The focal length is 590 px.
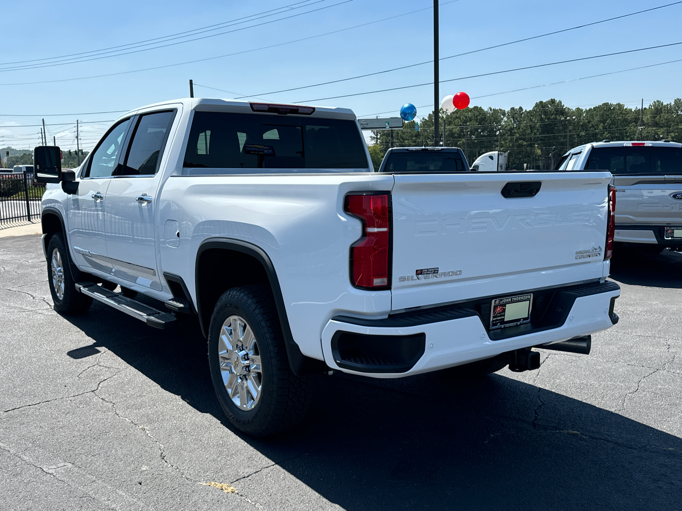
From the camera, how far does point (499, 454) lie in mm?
3404

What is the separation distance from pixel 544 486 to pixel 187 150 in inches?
130

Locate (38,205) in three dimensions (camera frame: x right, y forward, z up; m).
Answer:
(-13.56, 26.31, 2.24)

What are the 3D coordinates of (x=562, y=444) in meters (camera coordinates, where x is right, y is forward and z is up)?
(1.33, 3.54, -1.14)

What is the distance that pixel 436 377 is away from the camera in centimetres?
471

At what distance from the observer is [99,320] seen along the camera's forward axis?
6.58 meters

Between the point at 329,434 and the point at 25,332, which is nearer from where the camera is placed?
the point at 329,434

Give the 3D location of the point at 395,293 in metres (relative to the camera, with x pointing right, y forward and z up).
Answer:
(0.26, 2.81, -0.18)

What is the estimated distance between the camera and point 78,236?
5.97 m

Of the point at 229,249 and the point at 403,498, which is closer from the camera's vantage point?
the point at 403,498

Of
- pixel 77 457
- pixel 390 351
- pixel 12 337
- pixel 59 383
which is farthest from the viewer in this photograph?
pixel 12 337

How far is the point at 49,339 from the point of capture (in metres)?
5.80

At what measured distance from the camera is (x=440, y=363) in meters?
2.87

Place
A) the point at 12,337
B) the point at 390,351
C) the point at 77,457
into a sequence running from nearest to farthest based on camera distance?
1. the point at 390,351
2. the point at 77,457
3. the point at 12,337

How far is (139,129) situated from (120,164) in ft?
1.23

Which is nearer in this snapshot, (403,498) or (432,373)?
(403,498)

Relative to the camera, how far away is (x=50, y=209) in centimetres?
663

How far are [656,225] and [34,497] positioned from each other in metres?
8.68

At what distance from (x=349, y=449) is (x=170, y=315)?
70.5 inches

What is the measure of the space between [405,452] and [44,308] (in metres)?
5.54

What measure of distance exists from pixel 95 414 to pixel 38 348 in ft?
6.26

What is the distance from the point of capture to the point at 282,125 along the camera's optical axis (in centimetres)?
493

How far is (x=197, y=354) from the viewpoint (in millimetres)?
5395
